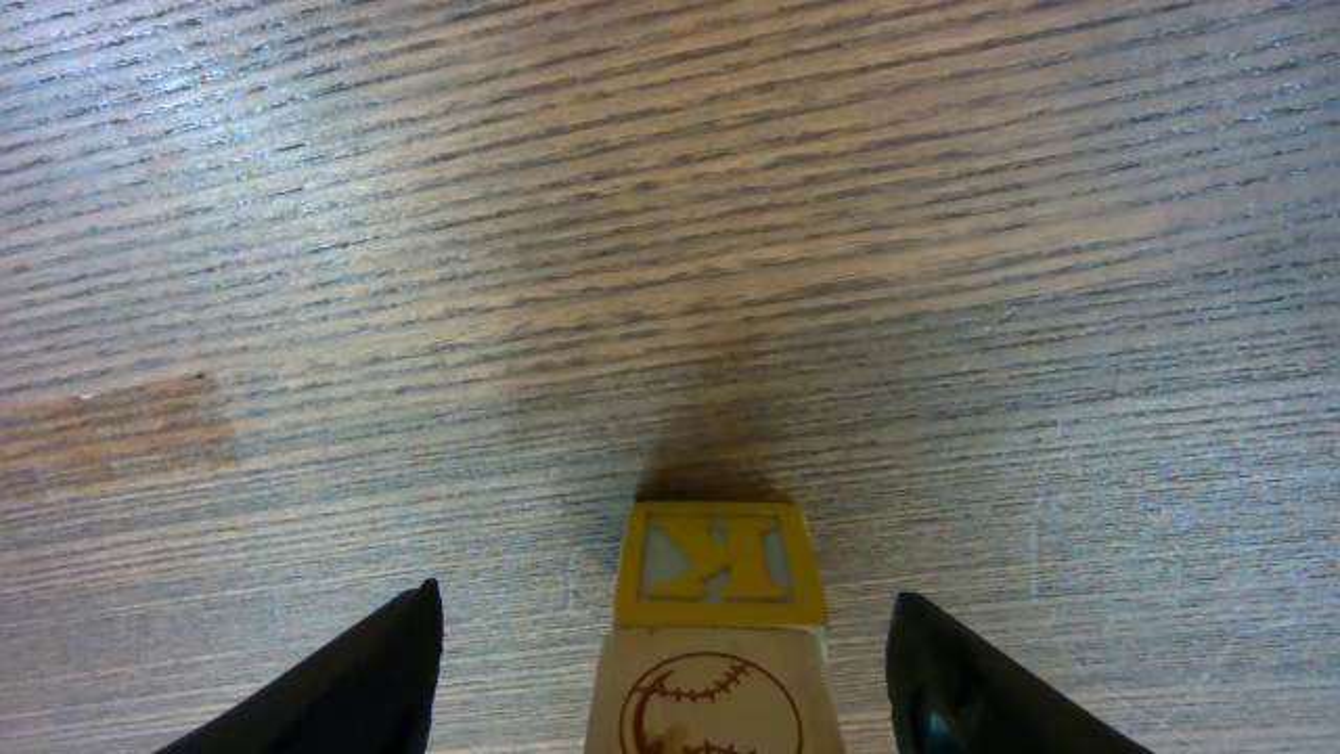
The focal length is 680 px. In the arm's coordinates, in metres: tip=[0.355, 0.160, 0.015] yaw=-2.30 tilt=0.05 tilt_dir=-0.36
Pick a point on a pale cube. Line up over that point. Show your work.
Pale cube: at (719, 627)
Going straight down, the gripper lands at: (662, 624)
Gap right in the image ~ 0.007 m
Gap up in the image ~ 0.005 m
Image right, in the arm's axes = (cos(yaw), sin(yaw)) = (cos(-2.30), sin(-2.30)) = (-0.666, -0.746)
Image up, in the arm's axes = (-sin(yaw), cos(yaw)) = (0.746, -0.666)
Move = gap right * image right + gap up * image up = 0.007 * (-0.666, -0.746) + 0.005 * (0.746, -0.666) = (-0.001, -0.009) m
Goal = tip + move = (0.355, 0.160) + (-0.001, -0.009) = (0.354, 0.151) m
Length of the move = sqrt((-0.001)**2 + (-0.009)**2) = 0.009 m
Already lined up (within 0.02 m)? 0.009 < 0.02, so yes
